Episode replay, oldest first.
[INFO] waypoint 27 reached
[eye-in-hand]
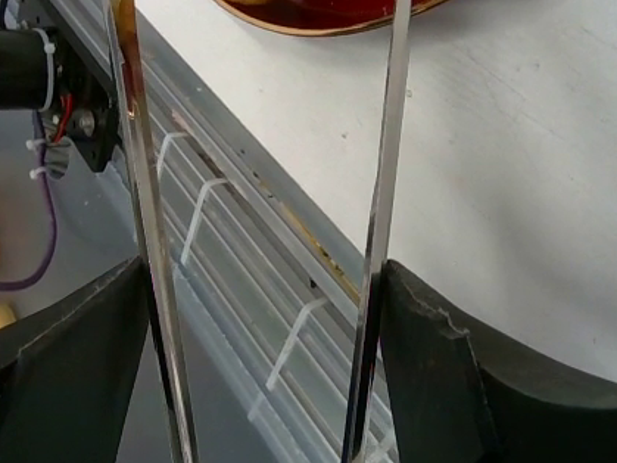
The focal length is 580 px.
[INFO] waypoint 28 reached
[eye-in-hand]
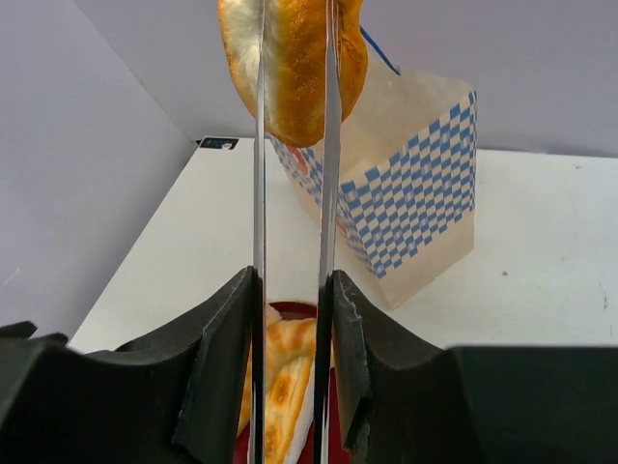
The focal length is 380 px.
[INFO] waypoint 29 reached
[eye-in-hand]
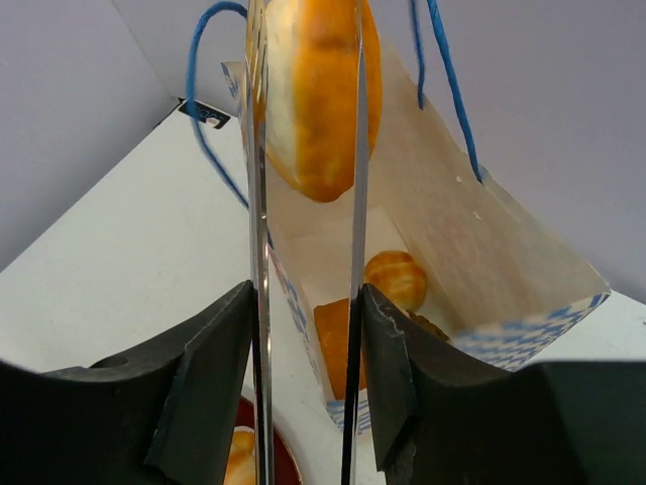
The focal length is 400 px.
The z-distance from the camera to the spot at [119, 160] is 73.0cm.
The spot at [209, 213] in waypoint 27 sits 34.2cm from the camera.
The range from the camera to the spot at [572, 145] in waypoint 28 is 55.6cm.
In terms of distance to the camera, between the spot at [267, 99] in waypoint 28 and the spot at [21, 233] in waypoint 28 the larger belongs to the spot at [21, 233] in waypoint 28.
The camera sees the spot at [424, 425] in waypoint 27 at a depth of 10.3cm.
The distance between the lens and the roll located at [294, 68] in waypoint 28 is 16.4cm.
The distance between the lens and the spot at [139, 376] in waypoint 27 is 44.3cm.
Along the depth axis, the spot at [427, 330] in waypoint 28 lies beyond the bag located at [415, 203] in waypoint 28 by 11.1cm.
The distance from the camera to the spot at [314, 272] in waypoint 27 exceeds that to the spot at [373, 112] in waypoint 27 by 4.6cm.
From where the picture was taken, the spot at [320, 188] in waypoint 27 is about 26.4cm away.
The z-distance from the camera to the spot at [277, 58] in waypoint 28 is 16.5cm.
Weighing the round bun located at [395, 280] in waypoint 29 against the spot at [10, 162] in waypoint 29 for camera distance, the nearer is the round bun located at [395, 280] in waypoint 29.
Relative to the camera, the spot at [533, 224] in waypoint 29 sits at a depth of 22.3cm.
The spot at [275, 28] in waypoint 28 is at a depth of 16.2cm.
